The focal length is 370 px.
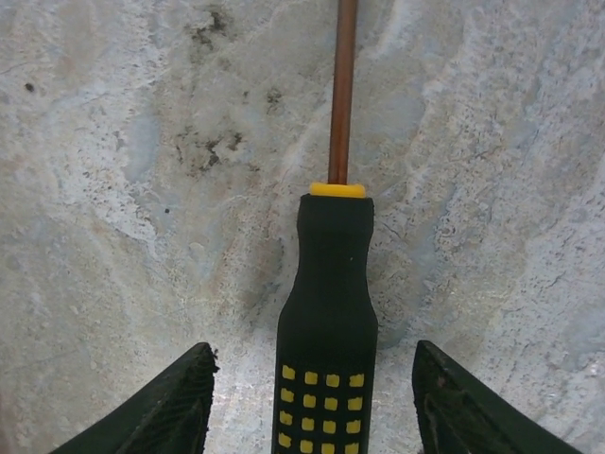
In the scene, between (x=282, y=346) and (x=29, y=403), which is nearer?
(x=282, y=346)

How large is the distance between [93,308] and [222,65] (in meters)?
0.085

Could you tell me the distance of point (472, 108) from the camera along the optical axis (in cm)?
9.5

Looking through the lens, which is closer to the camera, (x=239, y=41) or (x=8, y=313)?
(x=239, y=41)

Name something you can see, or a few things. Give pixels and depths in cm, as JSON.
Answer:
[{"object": "screwdriver", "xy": [326, 312], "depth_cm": 8.6}]

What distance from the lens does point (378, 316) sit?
10.5 cm

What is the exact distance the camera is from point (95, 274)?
0.377 ft

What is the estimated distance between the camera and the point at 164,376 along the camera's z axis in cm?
7.3

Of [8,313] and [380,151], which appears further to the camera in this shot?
[8,313]

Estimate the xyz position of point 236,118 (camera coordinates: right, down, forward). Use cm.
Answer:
(-1.9, -3.0, 10.3)

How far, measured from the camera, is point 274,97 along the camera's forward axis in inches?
3.96

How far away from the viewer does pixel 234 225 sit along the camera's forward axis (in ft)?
0.351

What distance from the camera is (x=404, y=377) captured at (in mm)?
107

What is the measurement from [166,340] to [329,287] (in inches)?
2.37

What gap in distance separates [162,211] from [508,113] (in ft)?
0.323

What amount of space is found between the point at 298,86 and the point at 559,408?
0.377 ft

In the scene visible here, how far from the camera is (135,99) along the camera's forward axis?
10.6cm

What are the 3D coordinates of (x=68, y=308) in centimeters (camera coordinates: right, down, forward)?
(-7.6, 2.6, 11.8)
